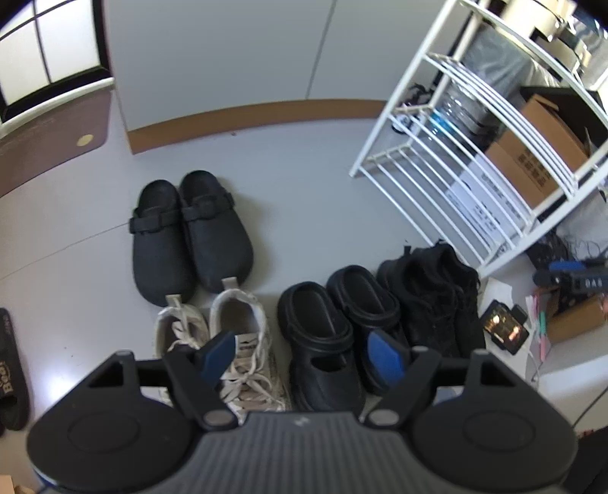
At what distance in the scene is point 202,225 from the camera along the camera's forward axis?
481mm

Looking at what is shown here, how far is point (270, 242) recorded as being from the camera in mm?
575

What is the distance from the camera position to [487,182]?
0.623 m

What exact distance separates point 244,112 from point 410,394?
76.4 cm

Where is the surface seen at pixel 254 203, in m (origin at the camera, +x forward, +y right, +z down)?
(0.614, -0.089, -0.138)

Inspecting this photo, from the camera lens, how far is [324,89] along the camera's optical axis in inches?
27.01

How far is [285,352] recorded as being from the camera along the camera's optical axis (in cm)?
47.3

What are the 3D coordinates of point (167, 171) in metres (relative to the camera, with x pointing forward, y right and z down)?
(0.617, -0.311, -0.230)

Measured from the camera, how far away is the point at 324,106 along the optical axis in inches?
29.69

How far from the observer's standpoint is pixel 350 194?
0.676 meters

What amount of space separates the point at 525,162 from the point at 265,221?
31.66 inches

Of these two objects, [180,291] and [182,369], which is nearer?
[182,369]

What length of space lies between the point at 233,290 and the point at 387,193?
0.502 m

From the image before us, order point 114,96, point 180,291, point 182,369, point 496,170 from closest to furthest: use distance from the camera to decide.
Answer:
1. point 182,369
2. point 180,291
3. point 496,170
4. point 114,96

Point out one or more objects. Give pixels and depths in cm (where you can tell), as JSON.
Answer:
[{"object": "black chunky sandals", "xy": [319, 331], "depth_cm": 45.0}, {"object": "beige sneakers", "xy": [243, 334]}, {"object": "brown doormat", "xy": [46, 141]}]

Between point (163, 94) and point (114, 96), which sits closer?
point (163, 94)

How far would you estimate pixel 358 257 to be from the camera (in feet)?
1.951

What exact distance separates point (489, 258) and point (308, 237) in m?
0.502
